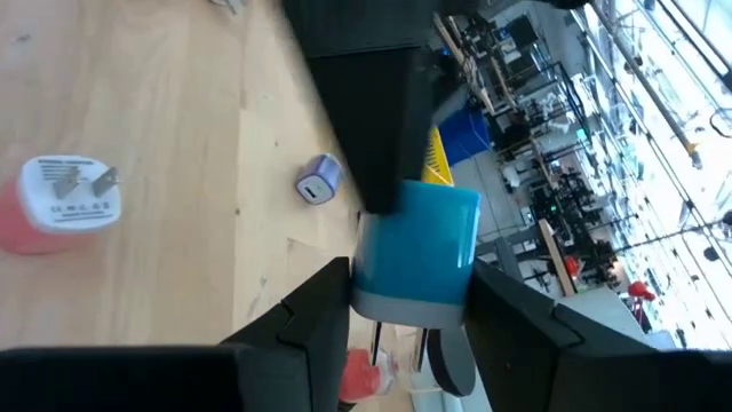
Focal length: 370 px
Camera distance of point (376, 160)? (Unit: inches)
~3.4 inches
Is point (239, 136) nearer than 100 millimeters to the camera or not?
Nope
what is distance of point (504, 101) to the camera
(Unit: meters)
~4.552 meters
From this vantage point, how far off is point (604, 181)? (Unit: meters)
~4.174 meters
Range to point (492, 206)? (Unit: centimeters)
~430.4 centimeters
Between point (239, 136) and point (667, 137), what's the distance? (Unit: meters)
~4.801 meters
